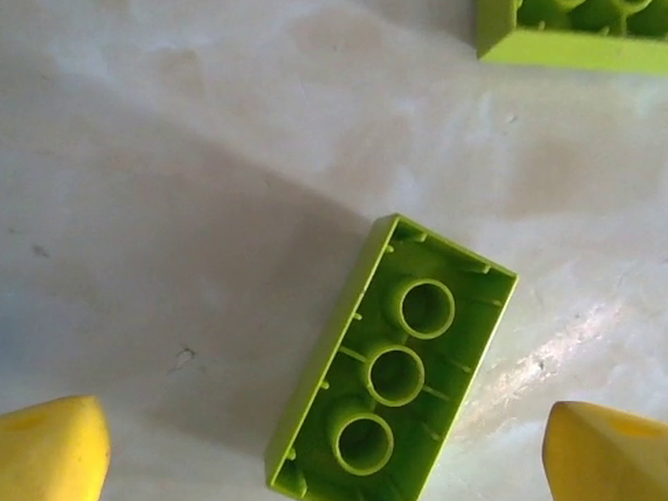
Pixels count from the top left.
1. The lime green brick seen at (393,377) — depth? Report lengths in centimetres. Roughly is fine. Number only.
13
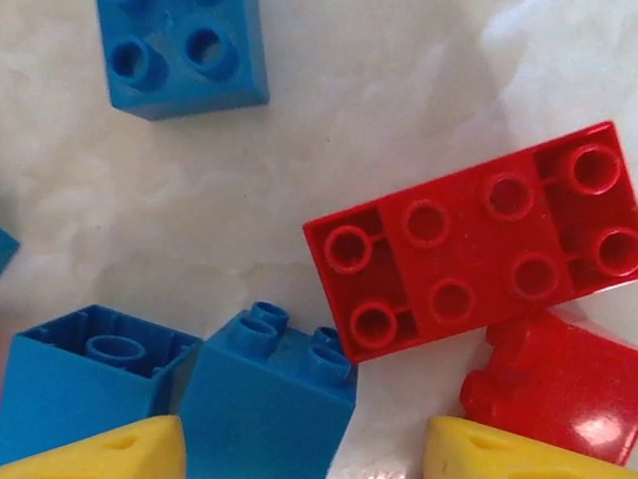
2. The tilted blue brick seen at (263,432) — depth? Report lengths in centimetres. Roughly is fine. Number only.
10
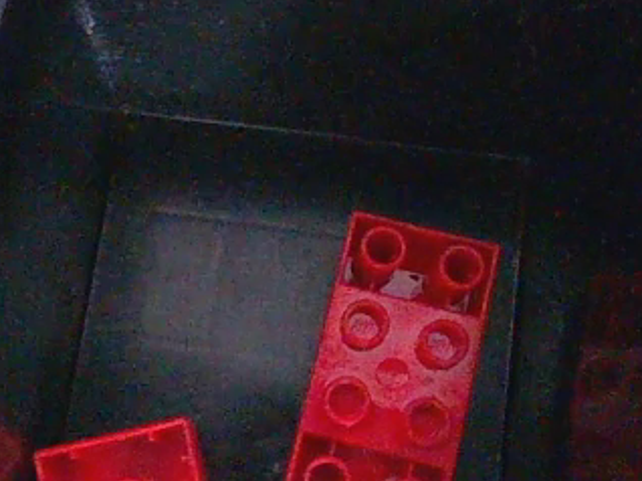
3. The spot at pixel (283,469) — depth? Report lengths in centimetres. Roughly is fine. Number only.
17
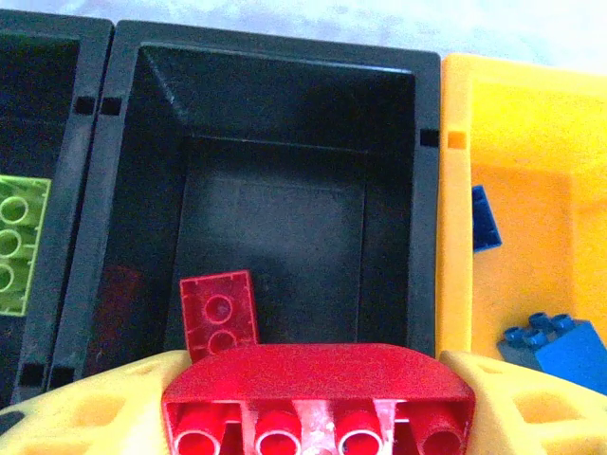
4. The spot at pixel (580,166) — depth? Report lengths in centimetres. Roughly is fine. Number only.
20
